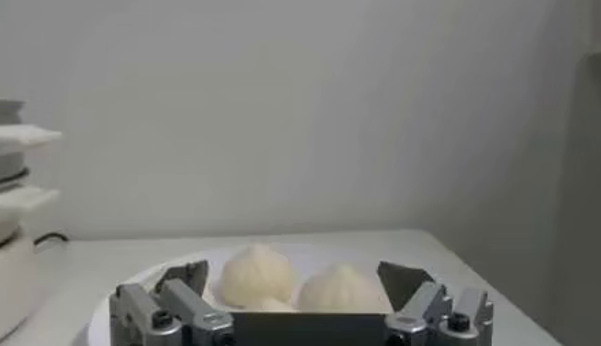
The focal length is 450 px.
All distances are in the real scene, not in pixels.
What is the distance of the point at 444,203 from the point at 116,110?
550 millimetres

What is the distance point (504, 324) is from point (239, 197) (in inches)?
16.27

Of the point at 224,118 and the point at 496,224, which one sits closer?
the point at 224,118

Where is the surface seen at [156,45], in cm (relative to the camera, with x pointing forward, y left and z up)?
(66.4, 22.0, 19.3)

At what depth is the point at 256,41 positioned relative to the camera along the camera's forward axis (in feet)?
2.22

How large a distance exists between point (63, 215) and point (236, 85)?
344mm

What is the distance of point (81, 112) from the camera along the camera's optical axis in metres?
0.67

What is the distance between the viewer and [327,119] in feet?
2.33

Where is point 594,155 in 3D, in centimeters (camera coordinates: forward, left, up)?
(77.1, -49.0, 3.0)

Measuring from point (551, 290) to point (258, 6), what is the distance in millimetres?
693

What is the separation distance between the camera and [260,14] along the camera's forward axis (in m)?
0.67

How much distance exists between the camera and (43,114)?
664 mm

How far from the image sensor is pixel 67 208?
688 millimetres

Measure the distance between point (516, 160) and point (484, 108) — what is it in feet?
0.35

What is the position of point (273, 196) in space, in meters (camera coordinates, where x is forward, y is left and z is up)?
(0.724, 0.045, -0.037)

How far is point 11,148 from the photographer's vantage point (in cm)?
37.4

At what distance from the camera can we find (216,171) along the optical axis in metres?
0.71

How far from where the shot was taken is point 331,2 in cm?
67.8

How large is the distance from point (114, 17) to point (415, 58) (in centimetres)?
46.8
